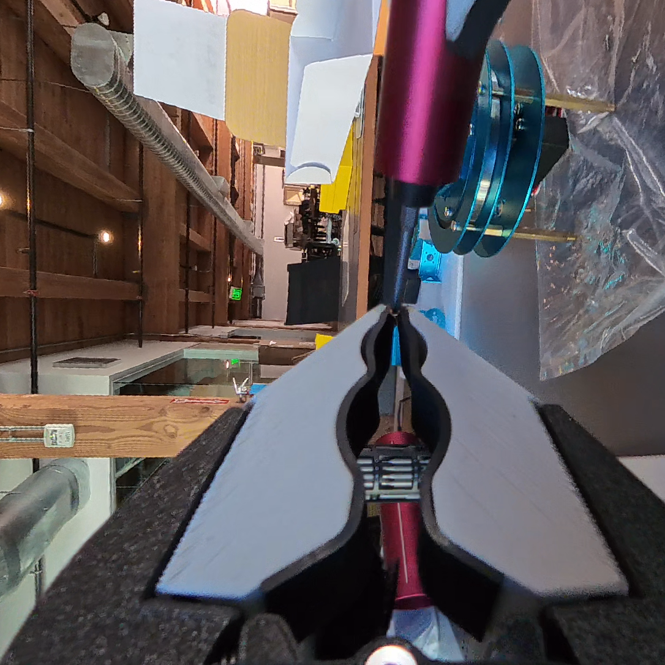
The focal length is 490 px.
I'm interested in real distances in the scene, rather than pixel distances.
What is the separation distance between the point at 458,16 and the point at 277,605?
9.6 cm

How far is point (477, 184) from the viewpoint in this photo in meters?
0.249

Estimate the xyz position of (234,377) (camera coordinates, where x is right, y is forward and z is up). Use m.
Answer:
(-0.893, 5.024, -0.458)

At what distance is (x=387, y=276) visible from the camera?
29.0 cm

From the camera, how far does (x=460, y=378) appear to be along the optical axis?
0.326 feet

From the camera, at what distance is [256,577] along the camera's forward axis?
65 mm

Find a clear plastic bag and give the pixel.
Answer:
(638, 126)

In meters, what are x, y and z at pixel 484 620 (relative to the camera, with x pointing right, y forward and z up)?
(0.022, 0.067, -0.042)

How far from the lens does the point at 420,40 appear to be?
92 mm

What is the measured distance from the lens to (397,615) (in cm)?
52.9

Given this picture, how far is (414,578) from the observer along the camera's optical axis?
19.68 inches

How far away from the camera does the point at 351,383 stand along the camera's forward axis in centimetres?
10.1

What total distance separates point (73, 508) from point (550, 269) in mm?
4421
